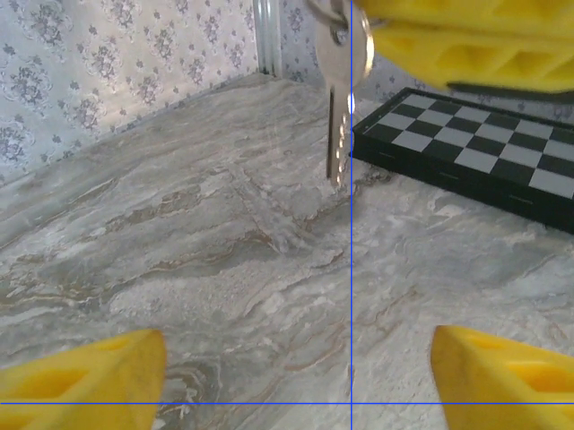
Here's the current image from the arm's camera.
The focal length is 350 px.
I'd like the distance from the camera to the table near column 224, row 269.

It's roughly 34.8 cm from the lens.

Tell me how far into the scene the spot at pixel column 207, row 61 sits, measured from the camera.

Roughly 70.5 cm from the viewpoint.

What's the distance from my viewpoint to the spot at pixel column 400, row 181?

About 45.6 cm.

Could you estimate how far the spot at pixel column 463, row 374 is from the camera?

Roughly 7.5 cm.

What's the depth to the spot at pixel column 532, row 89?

The depth is 6.5 cm.

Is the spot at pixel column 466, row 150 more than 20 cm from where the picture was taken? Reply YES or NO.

YES

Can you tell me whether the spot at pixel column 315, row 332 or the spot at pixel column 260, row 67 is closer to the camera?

The spot at pixel column 315, row 332 is closer.

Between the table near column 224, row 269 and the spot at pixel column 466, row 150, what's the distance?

Somewhere around 31.9 cm.

